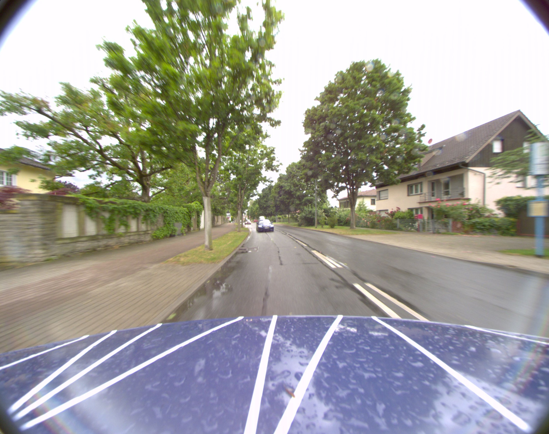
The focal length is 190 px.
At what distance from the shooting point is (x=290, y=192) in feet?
112

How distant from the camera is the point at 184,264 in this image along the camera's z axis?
6669 millimetres

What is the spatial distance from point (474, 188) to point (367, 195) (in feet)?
80.0

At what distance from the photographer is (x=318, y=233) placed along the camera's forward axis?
18.1m

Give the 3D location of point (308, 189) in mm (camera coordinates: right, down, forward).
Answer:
(5693, -5225, 33762)

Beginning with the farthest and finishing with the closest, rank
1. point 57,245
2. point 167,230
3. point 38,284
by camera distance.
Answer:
point 167,230, point 57,245, point 38,284

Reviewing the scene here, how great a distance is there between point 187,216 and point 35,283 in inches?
504

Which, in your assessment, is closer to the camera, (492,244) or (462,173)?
(492,244)

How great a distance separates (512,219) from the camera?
13.7m

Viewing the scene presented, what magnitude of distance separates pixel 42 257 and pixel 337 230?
19.5m

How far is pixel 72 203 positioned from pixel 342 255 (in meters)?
10.3

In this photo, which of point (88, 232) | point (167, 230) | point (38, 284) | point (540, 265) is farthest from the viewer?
point (167, 230)

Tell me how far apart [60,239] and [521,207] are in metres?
25.1

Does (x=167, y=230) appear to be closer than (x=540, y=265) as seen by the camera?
No

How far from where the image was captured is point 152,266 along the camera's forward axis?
637 centimetres

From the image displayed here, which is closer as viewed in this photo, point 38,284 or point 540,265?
point 38,284

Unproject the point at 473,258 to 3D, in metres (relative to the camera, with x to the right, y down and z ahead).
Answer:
(6.63, 1.31, 6.47)

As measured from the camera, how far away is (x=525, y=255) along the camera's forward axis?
6391 mm

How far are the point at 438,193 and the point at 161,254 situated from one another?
2601cm

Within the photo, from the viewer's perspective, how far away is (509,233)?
13.4 metres

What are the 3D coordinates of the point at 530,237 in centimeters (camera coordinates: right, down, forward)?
(1730, 124, 1307)

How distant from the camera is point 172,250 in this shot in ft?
30.3

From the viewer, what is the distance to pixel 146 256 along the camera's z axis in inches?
307
